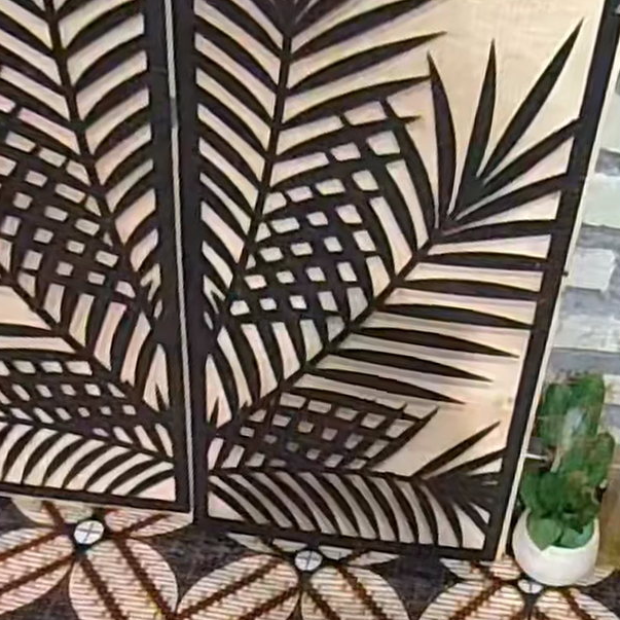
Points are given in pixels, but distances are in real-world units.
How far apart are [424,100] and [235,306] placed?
9.04 inches

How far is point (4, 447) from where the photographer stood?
80.2 centimetres

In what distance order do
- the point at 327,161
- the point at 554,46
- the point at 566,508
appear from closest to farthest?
the point at 554,46 → the point at 327,161 → the point at 566,508

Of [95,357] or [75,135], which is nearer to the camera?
[75,135]

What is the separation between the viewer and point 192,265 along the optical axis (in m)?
0.677

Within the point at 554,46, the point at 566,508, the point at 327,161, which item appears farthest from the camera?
the point at 566,508

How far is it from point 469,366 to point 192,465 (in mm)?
281

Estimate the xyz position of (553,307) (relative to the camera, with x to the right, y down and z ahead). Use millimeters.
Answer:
(196, -1, 638)

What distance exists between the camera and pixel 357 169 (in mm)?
615

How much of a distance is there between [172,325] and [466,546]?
0.347 meters

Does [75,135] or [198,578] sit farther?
[198,578]

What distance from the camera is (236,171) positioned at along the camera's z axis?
2.070 ft

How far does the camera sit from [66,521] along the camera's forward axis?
2.635 ft

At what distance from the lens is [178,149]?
627 mm

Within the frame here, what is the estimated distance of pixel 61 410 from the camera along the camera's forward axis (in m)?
0.768

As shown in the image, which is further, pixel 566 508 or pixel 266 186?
pixel 566 508

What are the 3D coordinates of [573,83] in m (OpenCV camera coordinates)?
(0.182, -0.155, 0.556)

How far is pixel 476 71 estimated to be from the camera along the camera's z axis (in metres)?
0.564

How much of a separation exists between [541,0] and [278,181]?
0.740ft

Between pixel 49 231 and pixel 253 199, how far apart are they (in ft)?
0.547

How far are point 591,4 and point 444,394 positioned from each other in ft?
1.072

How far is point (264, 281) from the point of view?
2.206ft

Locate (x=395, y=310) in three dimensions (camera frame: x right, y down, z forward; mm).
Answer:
(71, 1, 664)
